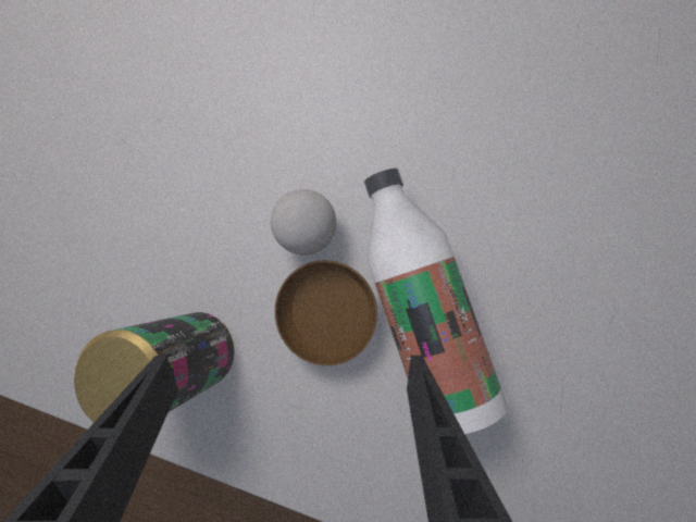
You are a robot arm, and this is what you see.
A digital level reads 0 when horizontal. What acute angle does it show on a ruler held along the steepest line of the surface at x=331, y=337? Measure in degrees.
0°

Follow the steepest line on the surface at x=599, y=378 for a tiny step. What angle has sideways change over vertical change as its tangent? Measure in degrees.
90°

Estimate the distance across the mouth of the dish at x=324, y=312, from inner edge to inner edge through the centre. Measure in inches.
3 in

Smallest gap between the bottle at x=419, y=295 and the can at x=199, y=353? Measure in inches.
6 in

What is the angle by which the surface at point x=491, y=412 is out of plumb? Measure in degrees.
55°

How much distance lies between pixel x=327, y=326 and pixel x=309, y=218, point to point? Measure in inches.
4 in

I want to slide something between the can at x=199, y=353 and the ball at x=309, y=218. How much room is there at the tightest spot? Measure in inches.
4 in

